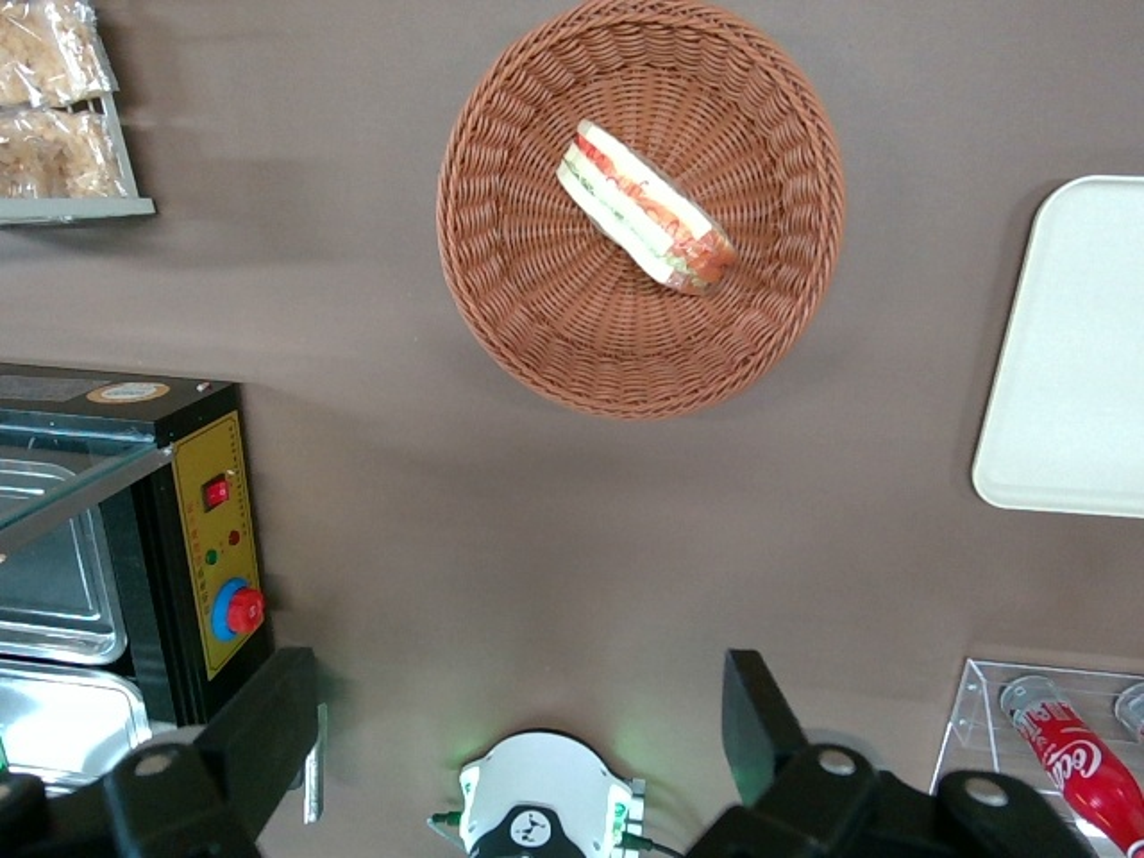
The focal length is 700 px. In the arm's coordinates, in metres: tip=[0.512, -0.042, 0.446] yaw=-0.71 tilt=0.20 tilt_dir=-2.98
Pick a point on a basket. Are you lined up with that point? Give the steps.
Basket: pixel (519, 306)
Where the gripper would land: (626, 337)
Error right in the picture ≈ -0.088 m
Error up in the picture ≈ 0.026 m
Picture right, in the arm's axes = (cos(yaw), sin(yaw)) = (cos(-0.71), sin(-0.71)) = (0.758, -0.652)
Picture up, in the arm's axes = (-sin(yaw), cos(yaw)) = (0.652, 0.758)
Move = error right × picture right + error up × picture up = -0.088 × (0.758, -0.652) + 0.026 × (0.652, 0.758) = (-0.050, 0.077) m
Target = tip + move = (0.512, -0.042) + (-0.050, 0.077) = (0.462, 0.035) m
Distance to move = √((-0.050)² + 0.077²) = 0.092 m
Lined up (within 0.02 m)? 0.092 ≥ 0.02, so no
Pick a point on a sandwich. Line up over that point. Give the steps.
Sandwich: pixel (644, 206)
Where the gripper would land: (626, 337)
Error right in the picture ≈ 0.016 m
Error up in the picture ≈ 0.102 m
Picture right, in the arm's axes = (cos(yaw), sin(yaw)) = (cos(-0.71), sin(-0.71)) = (0.758, -0.652)
Picture up, in the arm's axes = (-sin(yaw), cos(yaw)) = (0.652, 0.758)
Move = error right × picture right + error up × picture up = 0.016 × (0.758, -0.652) + 0.102 × (0.652, 0.758) = (0.079, 0.067) m
Target = tip + move = (0.512, -0.042) + (0.079, 0.067) = (0.591, 0.025) m
Distance to move = √(0.079² + 0.067²) = 0.104 m
Lined up before the move (within 0.02 m)? 0.104 ≥ 0.02, so no
